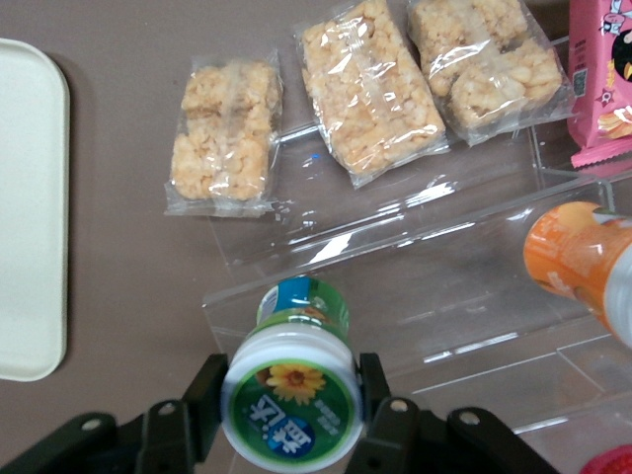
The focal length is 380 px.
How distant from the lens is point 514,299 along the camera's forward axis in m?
0.292

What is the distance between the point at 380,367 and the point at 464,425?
3.8 centimetres

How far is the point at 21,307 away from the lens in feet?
1.021

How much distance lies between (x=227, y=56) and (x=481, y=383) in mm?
327

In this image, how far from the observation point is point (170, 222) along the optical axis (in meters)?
0.297

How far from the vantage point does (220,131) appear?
0.241m

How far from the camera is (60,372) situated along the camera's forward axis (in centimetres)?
32.3

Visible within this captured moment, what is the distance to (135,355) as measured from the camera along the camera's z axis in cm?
31.9

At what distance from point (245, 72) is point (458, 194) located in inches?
6.86

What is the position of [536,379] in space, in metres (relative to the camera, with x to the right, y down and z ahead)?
(0.181, 0.119, 0.315)

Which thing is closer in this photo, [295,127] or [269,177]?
[269,177]

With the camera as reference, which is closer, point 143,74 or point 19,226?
point 143,74

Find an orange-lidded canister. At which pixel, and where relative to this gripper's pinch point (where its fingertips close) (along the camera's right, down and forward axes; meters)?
[578,257], offset (0.121, -0.045, 0.008)

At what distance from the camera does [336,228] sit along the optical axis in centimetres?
29.1

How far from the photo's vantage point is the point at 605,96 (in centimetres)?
21.2

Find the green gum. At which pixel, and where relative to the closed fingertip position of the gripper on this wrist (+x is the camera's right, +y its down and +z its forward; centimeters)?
(292, 400), offset (0.0, 0.4, -2.1)

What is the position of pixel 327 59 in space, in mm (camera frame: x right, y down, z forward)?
(5, -116, 247)

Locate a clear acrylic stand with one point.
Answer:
(415,296)

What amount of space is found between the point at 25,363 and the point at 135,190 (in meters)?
0.182

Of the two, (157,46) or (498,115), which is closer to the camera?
(498,115)
